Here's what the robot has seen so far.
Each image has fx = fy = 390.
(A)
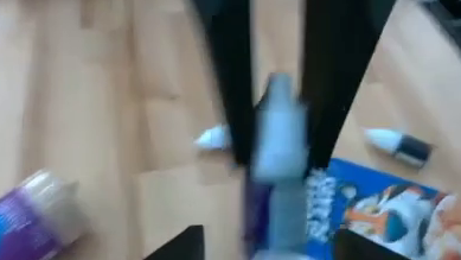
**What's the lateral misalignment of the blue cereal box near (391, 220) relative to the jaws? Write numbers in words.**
Right by eight centimetres.

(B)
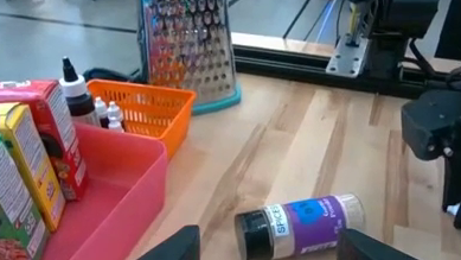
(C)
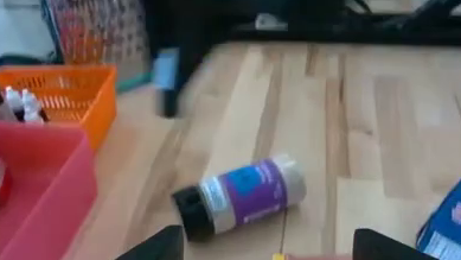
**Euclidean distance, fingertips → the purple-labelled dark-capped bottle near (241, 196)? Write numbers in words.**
Twenty centimetres.

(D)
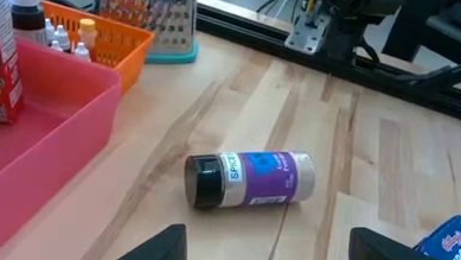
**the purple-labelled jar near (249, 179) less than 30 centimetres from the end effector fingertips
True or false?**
True.

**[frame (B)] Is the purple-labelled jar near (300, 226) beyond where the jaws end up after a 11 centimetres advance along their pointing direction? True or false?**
True.

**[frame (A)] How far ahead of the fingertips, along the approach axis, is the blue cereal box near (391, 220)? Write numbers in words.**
Ten centimetres.

